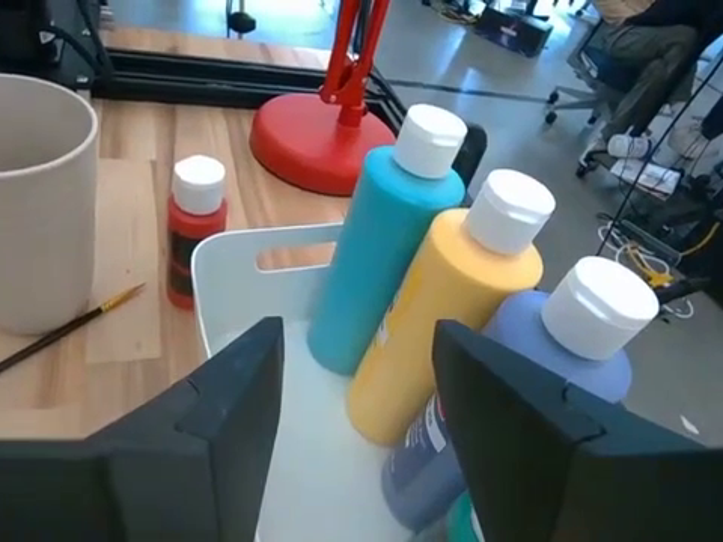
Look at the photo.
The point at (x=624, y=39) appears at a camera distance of 268.9 cm.
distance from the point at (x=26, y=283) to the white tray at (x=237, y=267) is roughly 10.7 cm
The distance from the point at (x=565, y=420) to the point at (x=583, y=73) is 339.4 cm.
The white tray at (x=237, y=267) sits 26.7 cm from the camera.
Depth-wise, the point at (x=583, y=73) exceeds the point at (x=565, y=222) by 71.2 cm.
